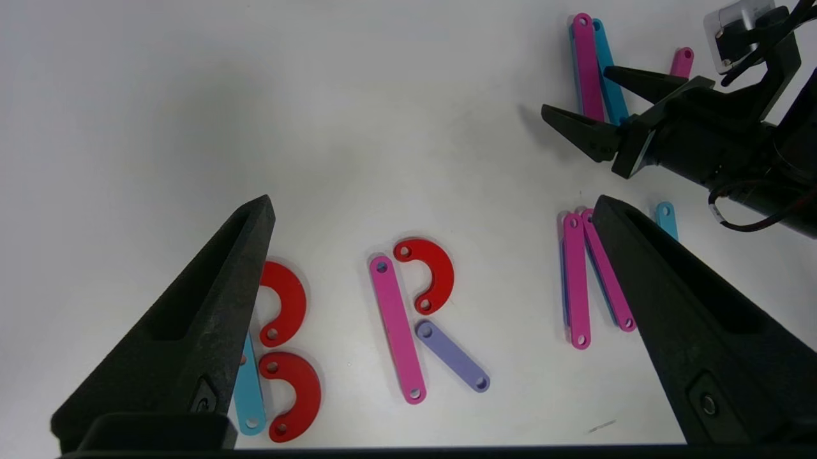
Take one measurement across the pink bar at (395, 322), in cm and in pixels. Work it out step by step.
Real size ≈ 13.3 cm
Opposite edges: (378, 256), (417, 403)
Size in the image = sqrt((417 - 378)^2 + (403 - 256)^2) = 152 px
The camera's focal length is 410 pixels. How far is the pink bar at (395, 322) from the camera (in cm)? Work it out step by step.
Distance from the camera = focal length * real size / size in the image = 410 * 13.3 / 152 = 35.9 cm
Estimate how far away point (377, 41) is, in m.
0.375
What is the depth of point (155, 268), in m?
0.325
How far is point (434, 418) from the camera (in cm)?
36.8
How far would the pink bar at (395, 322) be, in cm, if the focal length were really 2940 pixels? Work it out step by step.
Distance from the camera = focal length * real size / size in the image = 2940 * 13.3 / 152 = 257.2 cm
